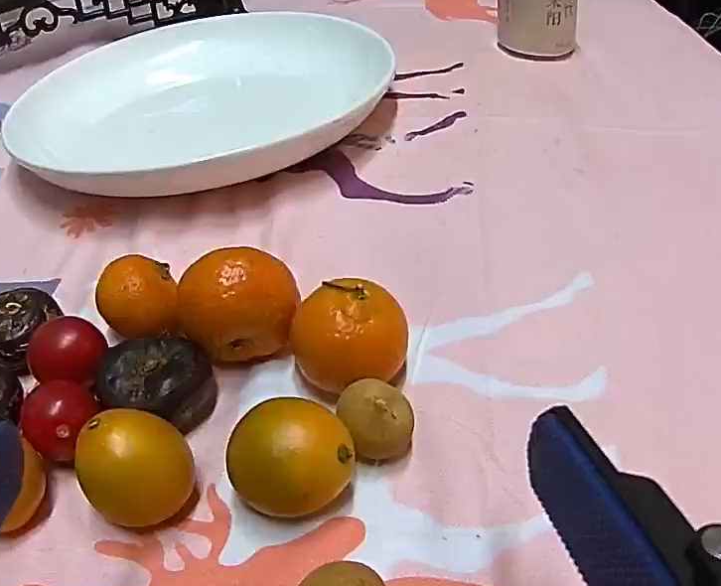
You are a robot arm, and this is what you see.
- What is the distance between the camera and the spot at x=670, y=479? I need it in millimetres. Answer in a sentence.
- The camera is separated from the spot at x=670, y=479 by 178 millimetres.
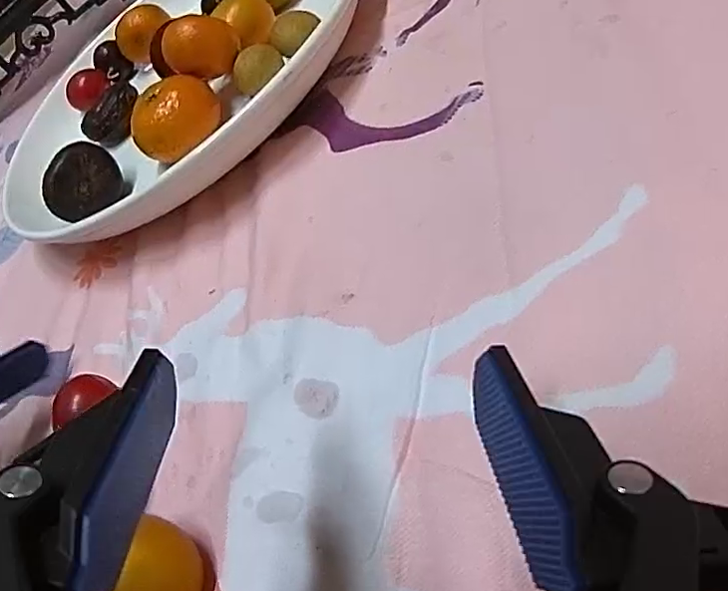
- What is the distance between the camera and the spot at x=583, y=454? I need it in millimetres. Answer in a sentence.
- The camera is separated from the spot at x=583, y=454 by 92 millimetres.
